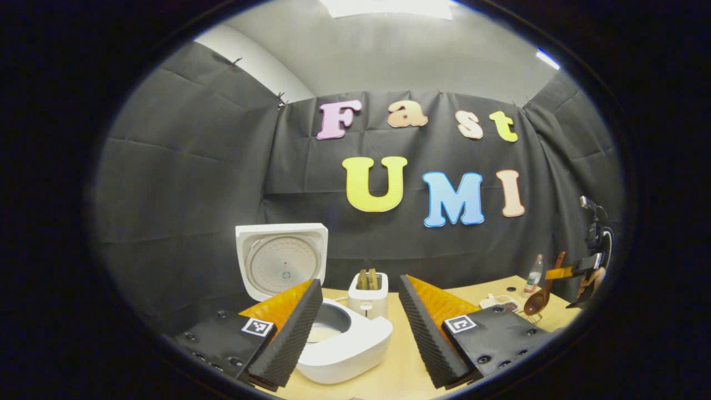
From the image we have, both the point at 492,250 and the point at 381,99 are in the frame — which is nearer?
the point at 492,250

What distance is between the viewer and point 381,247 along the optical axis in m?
0.890

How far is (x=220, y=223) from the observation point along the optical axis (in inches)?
27.82

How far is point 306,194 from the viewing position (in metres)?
1.002

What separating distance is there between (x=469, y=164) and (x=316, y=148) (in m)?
0.920

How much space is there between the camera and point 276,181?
1.054 m

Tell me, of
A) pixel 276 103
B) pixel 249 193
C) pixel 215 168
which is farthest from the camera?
pixel 276 103

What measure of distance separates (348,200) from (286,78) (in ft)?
7.595

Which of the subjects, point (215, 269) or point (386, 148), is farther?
point (386, 148)

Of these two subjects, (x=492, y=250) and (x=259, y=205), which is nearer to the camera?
(x=492, y=250)

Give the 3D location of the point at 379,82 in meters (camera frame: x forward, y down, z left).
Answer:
(2.016, -1.999, -0.331)

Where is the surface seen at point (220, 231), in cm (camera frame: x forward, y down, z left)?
(69.9, 16.4, 69.3)

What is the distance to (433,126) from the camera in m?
0.908

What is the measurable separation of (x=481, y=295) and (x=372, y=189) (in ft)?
2.777

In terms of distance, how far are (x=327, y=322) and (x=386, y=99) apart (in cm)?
139.4

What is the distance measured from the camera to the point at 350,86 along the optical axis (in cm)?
221.1

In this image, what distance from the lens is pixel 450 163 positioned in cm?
86.0

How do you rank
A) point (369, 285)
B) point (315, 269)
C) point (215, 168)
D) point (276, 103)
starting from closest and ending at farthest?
point (315, 269), point (369, 285), point (215, 168), point (276, 103)

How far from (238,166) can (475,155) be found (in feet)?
4.484

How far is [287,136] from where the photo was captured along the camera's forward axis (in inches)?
43.56

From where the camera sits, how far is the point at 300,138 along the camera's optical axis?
1078 mm

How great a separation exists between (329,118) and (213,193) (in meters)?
0.882

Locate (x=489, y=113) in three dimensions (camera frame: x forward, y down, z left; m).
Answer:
(0.823, -0.713, -0.922)
